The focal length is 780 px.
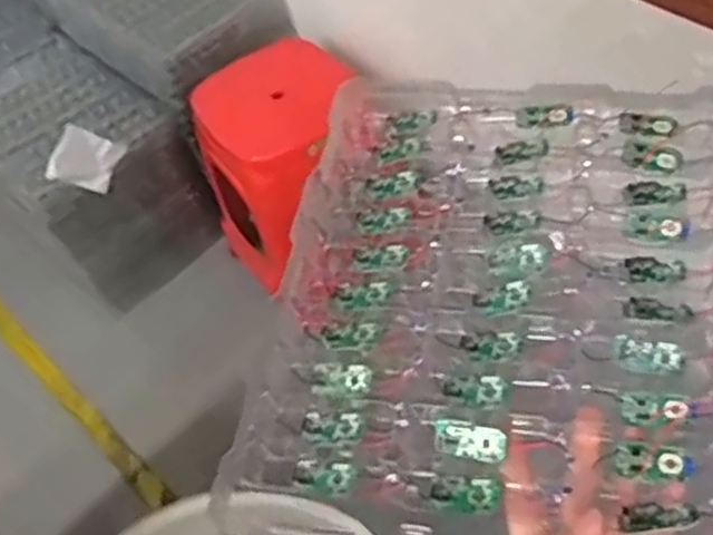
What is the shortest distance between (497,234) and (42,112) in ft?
4.862

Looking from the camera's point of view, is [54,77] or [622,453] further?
[54,77]

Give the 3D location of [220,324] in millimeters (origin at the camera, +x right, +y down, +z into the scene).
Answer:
(-299, 129, 1839)

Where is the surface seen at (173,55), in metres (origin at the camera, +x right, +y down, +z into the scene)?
(-0.369, -0.441, 1.664)

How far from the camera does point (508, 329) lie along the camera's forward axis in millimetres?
429

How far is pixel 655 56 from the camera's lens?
38.56 inches

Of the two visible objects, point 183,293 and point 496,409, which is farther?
point 183,293

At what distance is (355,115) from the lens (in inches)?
21.44

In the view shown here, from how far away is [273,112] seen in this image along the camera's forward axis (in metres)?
1.429

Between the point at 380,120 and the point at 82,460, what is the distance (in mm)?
1272

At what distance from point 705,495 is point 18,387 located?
59.21 inches

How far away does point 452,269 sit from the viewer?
0.457 metres

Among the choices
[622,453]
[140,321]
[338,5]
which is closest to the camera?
[622,453]

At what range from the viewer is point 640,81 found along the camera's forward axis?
1.029 m

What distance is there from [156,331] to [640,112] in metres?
1.458

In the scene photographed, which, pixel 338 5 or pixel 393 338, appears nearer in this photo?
pixel 393 338

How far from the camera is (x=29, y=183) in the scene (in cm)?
158.3

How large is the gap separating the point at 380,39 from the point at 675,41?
743 mm

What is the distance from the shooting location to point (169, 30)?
1.692 m

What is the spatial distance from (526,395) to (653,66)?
743 millimetres

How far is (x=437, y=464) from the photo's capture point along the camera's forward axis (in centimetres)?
40.4

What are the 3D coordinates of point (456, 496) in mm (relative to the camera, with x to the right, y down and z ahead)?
(52, 116, 394)

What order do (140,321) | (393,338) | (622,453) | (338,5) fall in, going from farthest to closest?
1. (140,321)
2. (338,5)
3. (393,338)
4. (622,453)
